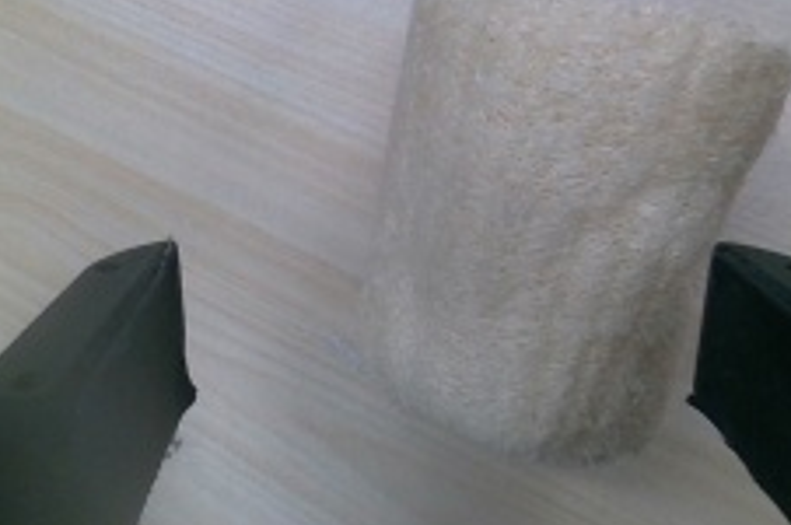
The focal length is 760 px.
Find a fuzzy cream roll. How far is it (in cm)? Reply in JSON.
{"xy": [589, 110], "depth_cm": 11.1}
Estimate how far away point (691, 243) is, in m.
0.116
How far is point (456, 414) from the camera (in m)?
0.128
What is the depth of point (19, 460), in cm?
6.7
